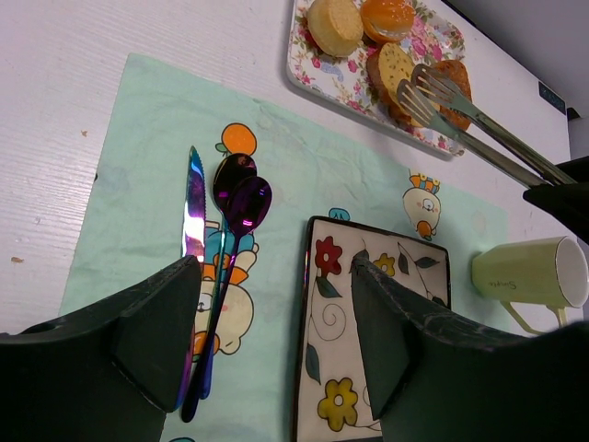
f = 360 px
Distance from the claw tips to the purple spoon seen at 248,204 is estimated at 0.170 metres.
The left/right displacement of the bread slice seen at 334,20 relative to the tool tip is 0.052 metres to the right.
Measured against the claw, the floral tray seen at 338,80 lies right.
